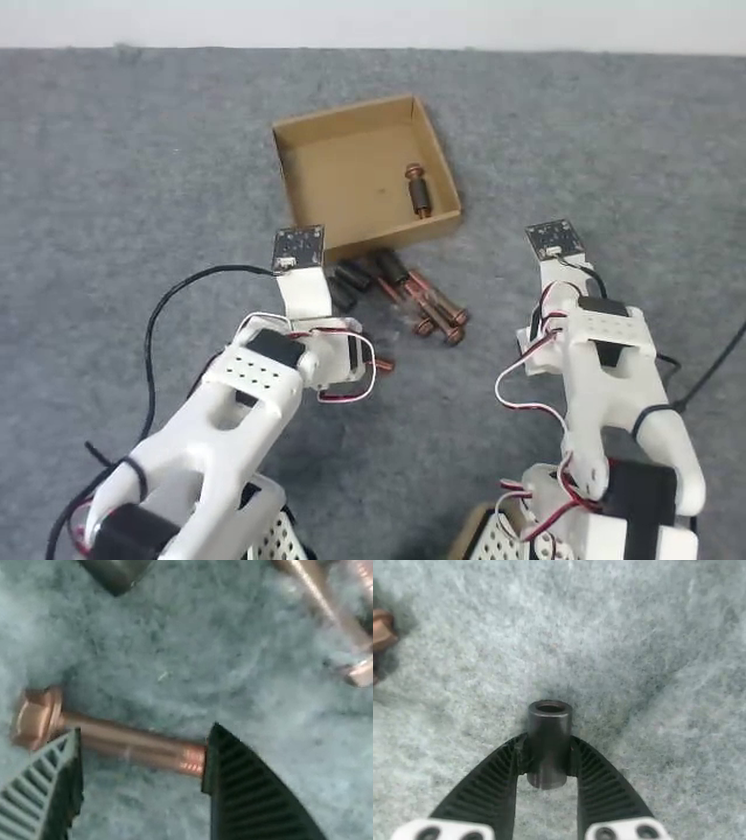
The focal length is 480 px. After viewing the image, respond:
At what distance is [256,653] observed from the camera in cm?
13.3

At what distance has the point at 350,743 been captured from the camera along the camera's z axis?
144 mm

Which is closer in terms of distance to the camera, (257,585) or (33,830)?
(33,830)

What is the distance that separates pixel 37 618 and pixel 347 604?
0.263ft

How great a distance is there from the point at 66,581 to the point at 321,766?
0.289ft

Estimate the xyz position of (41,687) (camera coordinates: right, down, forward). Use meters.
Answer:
(-0.037, -0.003, 0.117)

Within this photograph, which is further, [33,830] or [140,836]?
[140,836]

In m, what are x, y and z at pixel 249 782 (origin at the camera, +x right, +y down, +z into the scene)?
(0.014, 0.018, 0.108)

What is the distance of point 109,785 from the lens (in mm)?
125

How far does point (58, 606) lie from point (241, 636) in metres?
0.050

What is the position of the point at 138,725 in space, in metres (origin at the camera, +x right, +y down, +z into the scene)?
(-0.013, 0.007, 0.127)

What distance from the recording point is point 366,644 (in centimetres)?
13.3

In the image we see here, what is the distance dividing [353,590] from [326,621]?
10mm

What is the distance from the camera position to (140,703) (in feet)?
0.413

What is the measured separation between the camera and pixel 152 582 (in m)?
0.121

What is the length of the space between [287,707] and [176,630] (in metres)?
0.039

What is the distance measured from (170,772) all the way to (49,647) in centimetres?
4.6

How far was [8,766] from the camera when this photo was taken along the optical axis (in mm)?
118

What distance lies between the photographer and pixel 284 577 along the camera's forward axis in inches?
5.06

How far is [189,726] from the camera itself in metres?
0.132
